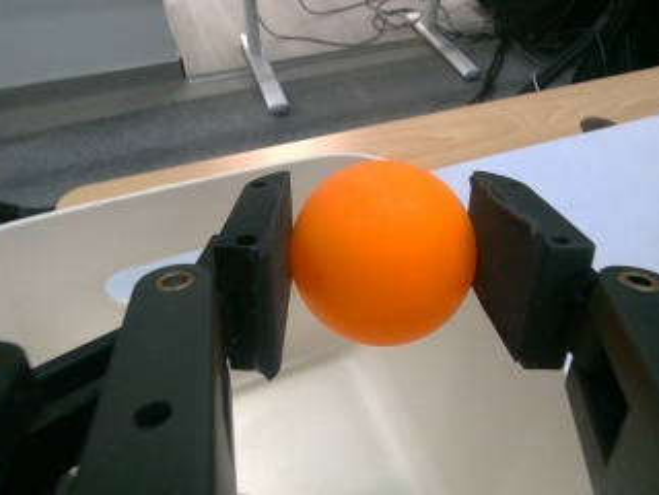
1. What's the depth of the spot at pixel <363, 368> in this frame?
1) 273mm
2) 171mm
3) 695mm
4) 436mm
1
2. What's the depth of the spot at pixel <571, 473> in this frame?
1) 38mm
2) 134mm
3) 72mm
2
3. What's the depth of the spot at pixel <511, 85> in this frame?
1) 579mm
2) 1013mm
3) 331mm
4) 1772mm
4
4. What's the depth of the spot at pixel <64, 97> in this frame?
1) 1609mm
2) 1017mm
1
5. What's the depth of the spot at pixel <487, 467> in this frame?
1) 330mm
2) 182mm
2
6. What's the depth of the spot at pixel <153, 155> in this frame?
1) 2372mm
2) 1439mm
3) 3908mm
2
